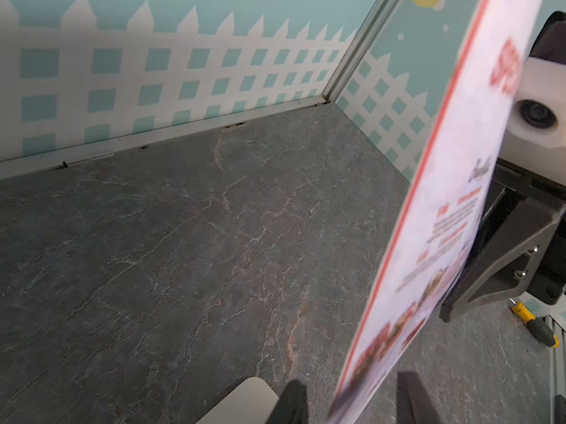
Which sits in front relative to the camera, the point at (x=27, y=91) or the point at (x=48, y=341)?

the point at (x=48, y=341)

Range to the point at (x=536, y=387)? (Unit: cm) No need to be exact.

54cm

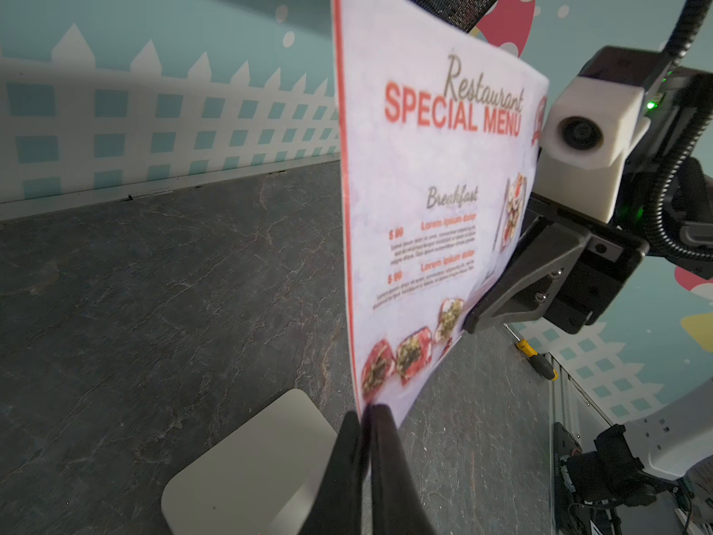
Which sits in front relative to the camera, the point at (x=234, y=180) or the point at (x=543, y=304)?

the point at (x=543, y=304)

Range to the point at (x=566, y=244)? (Unit: cm) No need to be exact.

16cm

